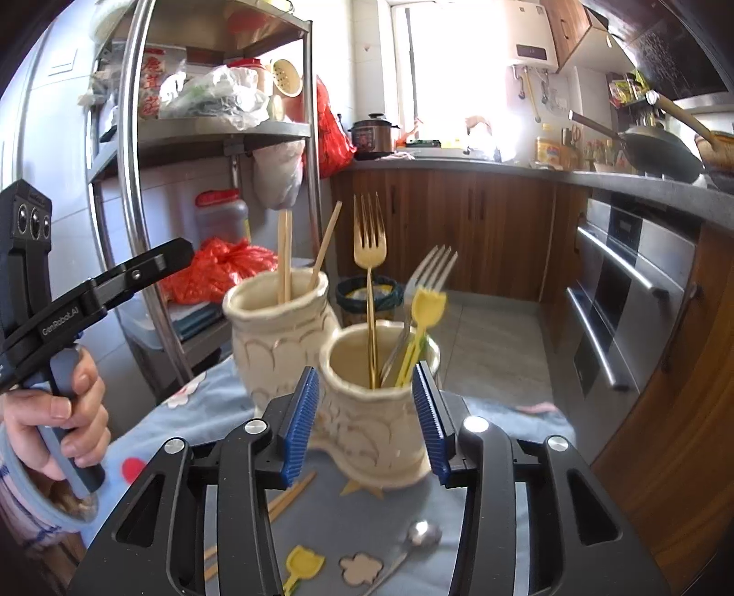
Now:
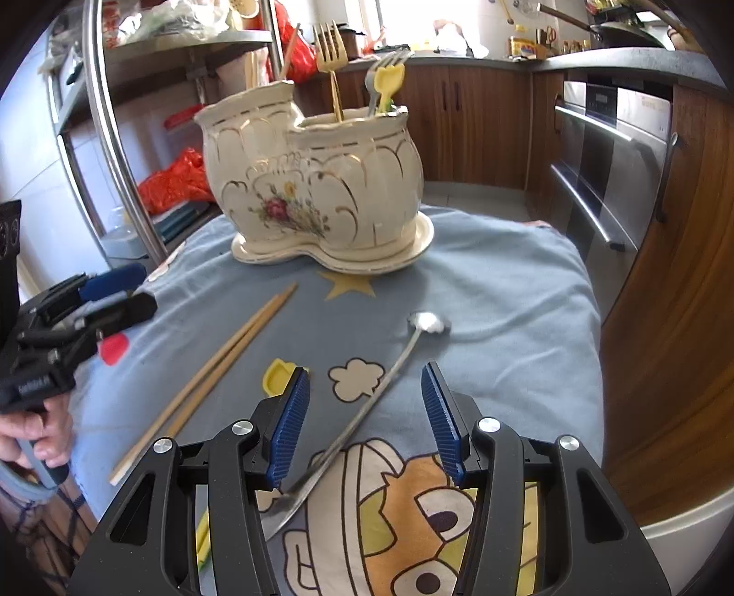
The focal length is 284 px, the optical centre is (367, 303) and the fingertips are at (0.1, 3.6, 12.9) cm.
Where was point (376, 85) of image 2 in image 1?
[413, 310]
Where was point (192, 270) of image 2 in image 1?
[213, 421]
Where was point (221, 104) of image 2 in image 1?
[253, 318]
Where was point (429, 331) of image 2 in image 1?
[422, 545]
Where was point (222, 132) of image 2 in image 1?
[253, 344]
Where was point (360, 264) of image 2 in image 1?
[374, 479]
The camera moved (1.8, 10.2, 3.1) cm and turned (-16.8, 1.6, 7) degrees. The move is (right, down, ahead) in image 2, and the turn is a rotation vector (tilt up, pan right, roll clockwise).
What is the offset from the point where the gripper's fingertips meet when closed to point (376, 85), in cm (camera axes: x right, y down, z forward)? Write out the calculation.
Same point in image 1: (413, 310)
Lens distortion: too large to triangulate
Depth by eye ≈ 16.0 cm
Right of the camera ≈ 0.6 cm
Down from the camera ≈ -15.7 cm
From the fingertips = (right, down, depth) - fingertips = (0.6, -15.7, 16.0) - (0.1, 3.6, 12.9) = (0.5, -19.3, 3.1) cm
Between the fingers? no
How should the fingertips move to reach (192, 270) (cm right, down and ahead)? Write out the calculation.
Same point in image 1: (213, 421)
Lens distortion: too large to triangulate
Depth by eye ≈ 24.3 cm
Right of the camera ≈ -17.4 cm
Down from the camera ≈ -3.2 cm
From the fingertips = (right, down, depth) - fingertips = (-17.4, -3.2, 24.3) - (0.1, 3.6, 12.9) = (-17.5, -6.8, 11.4) cm
Between the fingers? no
